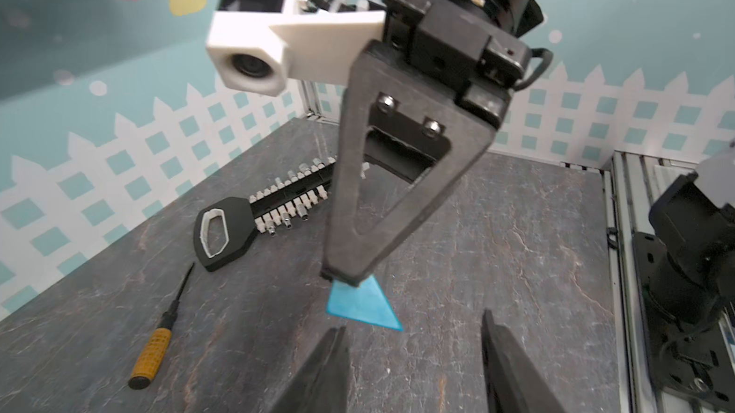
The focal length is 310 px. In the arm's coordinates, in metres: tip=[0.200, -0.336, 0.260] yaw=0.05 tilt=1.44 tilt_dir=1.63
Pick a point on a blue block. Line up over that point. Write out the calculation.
Blue block: at (363, 308)
Spot straight below the gripper: below the image
Gap right in the image ~ -0.019 m
Gap up in the image ~ 0.020 m
Image right, in the arm's axes = (cos(yaw), sin(yaw)) = (cos(0.05), sin(0.05)) = (0.999, 0.050)
Image up, in the arm's axes = (-sin(yaw), cos(yaw)) = (-0.050, 0.999)
Move = gap right * image right + gap up * image up = -0.019 * (0.999, 0.050) + 0.020 * (-0.050, 0.999) = (-0.020, 0.019) m
New position = tip + move = (0.200, -0.336) + (-0.020, 0.019) = (0.180, -0.317) m
Length of the move = sqrt((-0.020)**2 + 0.019**2) = 0.028 m
Lined up already (within 0.02 m)? 0.028 >= 0.02, so no
